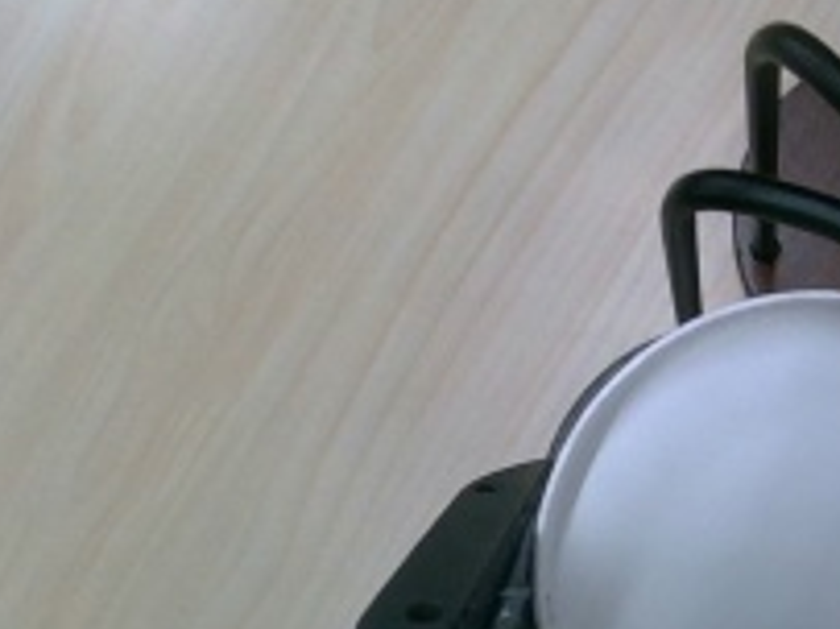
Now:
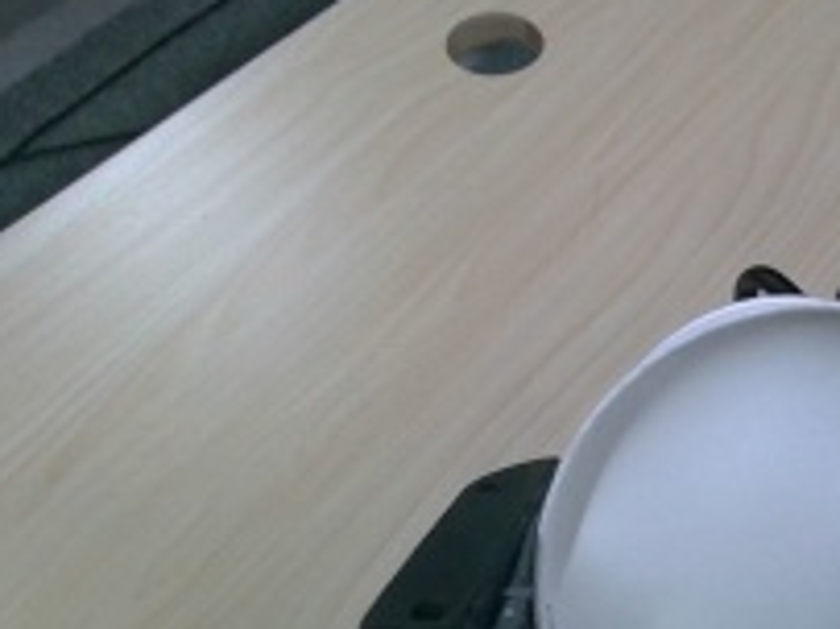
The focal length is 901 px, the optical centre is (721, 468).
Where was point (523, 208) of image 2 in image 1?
out of view
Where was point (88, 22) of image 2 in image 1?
out of view
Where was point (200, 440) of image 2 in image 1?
[73, 314]
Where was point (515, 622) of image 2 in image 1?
on the gripper
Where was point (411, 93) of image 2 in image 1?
out of view
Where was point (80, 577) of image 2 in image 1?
out of view
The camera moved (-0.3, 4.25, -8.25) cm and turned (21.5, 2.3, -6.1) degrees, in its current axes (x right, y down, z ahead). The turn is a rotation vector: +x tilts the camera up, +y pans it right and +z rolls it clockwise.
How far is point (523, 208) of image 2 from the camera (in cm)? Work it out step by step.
Same point in image 1: out of view, so can't triangulate
Depth ≈ 40.3 cm
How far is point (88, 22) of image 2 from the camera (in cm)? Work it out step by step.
Same point in image 1: out of view, so can't triangulate
Depth ≈ 136.7 cm
